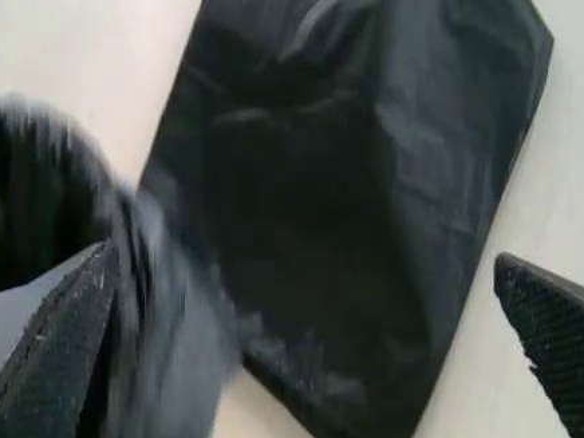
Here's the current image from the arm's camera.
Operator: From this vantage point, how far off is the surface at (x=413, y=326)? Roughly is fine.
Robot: About 33 cm
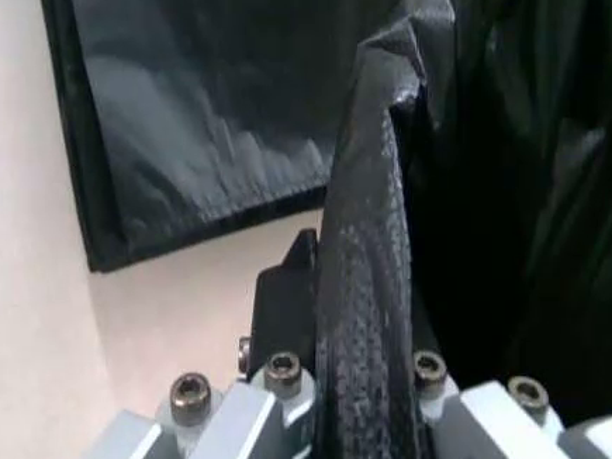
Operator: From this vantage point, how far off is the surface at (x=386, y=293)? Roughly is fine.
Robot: About 9 cm
